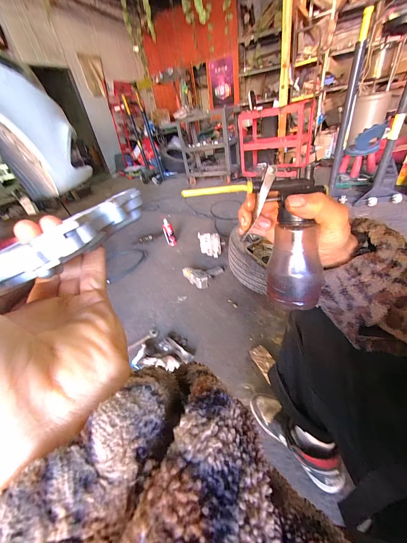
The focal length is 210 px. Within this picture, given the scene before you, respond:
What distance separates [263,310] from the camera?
106.7cm

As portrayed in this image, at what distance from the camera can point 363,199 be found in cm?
191.5

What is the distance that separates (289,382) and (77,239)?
58.9 centimetres

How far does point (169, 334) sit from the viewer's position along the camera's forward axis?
920 millimetres

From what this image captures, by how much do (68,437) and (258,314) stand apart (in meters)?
1.042

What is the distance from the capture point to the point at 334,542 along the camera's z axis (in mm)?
84

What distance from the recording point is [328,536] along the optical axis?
0.085m

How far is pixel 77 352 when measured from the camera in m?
0.085

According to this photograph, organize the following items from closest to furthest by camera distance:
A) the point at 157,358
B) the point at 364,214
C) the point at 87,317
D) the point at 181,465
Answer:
the point at 181,465
the point at 87,317
the point at 157,358
the point at 364,214

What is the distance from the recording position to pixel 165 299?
1168mm

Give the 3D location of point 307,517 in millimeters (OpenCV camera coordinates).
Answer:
(44, 104, 89)

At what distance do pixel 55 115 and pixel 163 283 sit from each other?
1103 millimetres

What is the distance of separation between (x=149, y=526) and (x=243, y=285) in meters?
1.171

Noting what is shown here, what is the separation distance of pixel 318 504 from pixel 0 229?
5.025 feet

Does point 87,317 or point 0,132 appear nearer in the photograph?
point 87,317

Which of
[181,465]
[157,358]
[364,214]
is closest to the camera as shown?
[181,465]

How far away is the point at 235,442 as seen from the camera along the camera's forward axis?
7.0cm

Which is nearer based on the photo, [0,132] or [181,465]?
[181,465]

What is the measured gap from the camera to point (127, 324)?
1.033 metres

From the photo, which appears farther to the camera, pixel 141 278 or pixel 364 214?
pixel 364 214

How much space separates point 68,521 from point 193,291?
1.112 metres

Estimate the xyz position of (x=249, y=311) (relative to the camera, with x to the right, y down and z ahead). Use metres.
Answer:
(0.227, 0.202, 1.063)

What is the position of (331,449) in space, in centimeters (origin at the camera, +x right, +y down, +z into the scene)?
(30.0, 41.8, 49.4)
